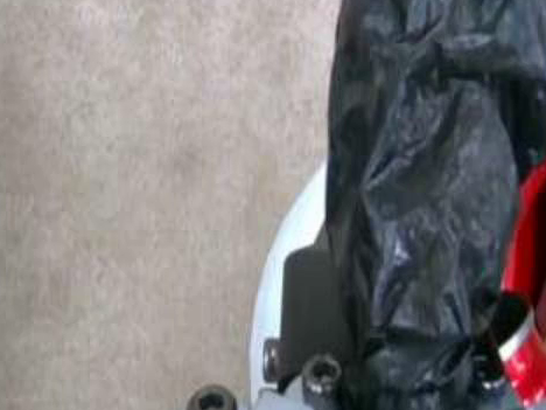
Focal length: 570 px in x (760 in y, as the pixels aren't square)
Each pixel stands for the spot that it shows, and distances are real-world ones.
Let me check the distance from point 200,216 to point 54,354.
My estimate is 0.154 metres.
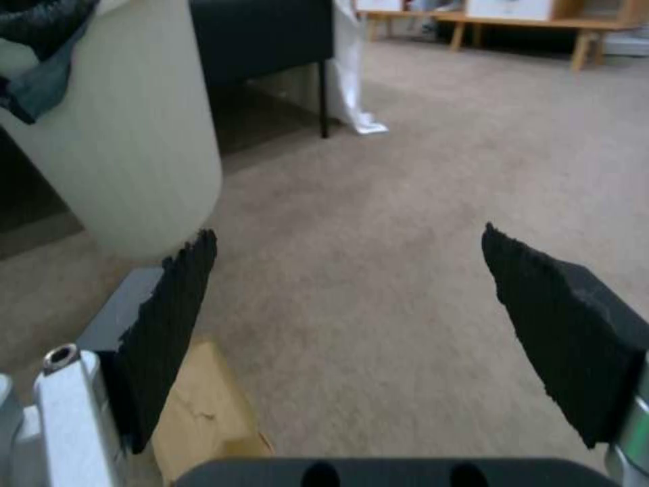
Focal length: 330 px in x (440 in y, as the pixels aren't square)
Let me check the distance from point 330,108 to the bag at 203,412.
My estimate is 0.962 metres.
